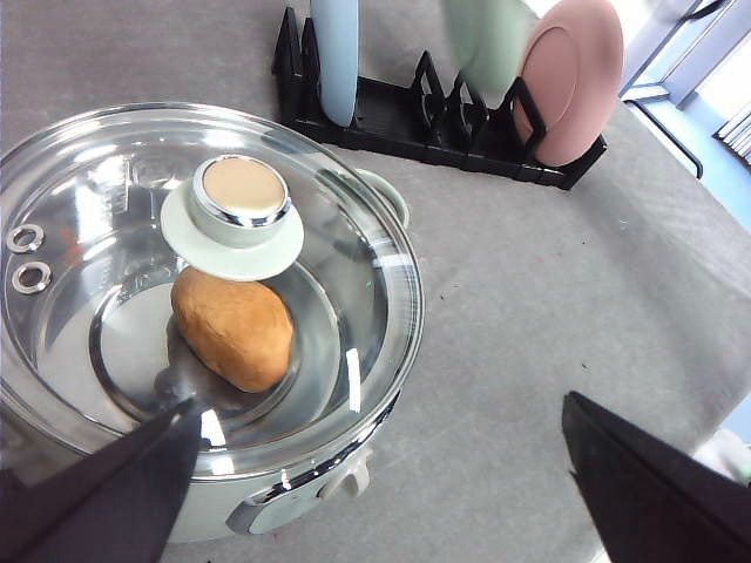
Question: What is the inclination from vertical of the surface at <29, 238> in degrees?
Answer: Roughly 20 degrees

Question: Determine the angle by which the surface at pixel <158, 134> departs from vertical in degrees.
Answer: Roughly 21 degrees

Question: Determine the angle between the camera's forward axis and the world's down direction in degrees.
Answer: Roughly 41 degrees

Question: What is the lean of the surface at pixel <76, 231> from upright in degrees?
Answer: Roughly 12 degrees

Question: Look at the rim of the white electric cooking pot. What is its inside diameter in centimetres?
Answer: Roughly 22.6 centimetres

